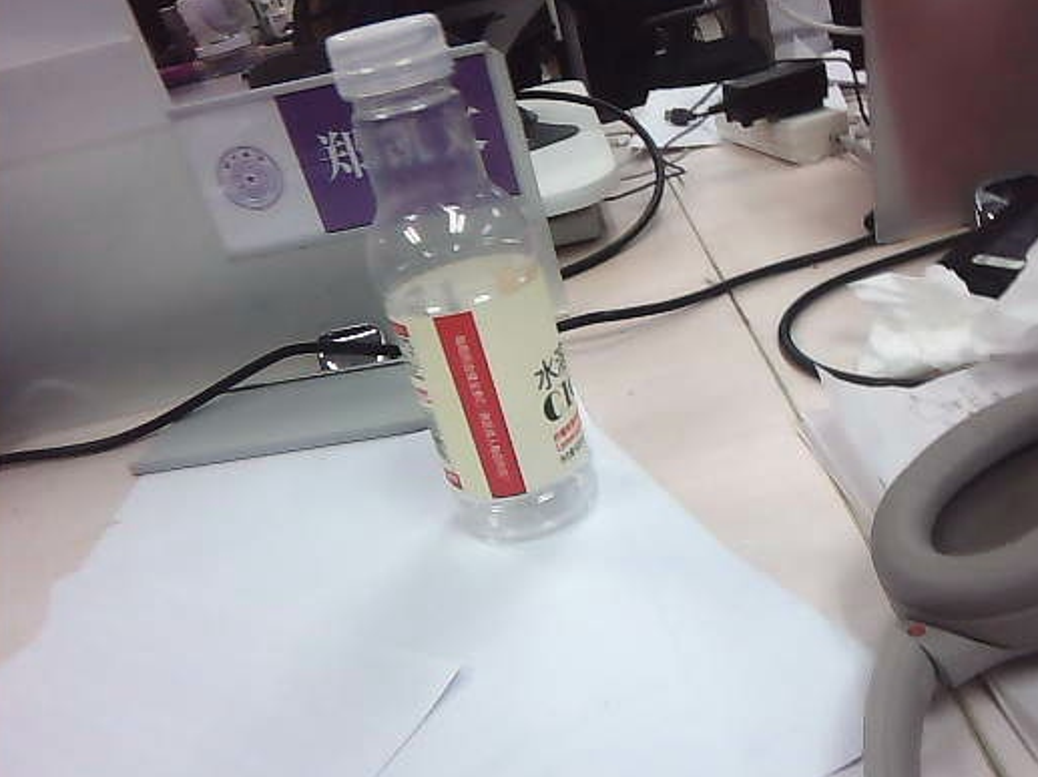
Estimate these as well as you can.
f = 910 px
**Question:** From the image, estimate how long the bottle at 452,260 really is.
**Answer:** Approximately 20.0 centimetres

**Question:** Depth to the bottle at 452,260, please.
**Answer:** Approximately 33.3 centimetres

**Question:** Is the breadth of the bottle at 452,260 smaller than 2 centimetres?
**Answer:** No

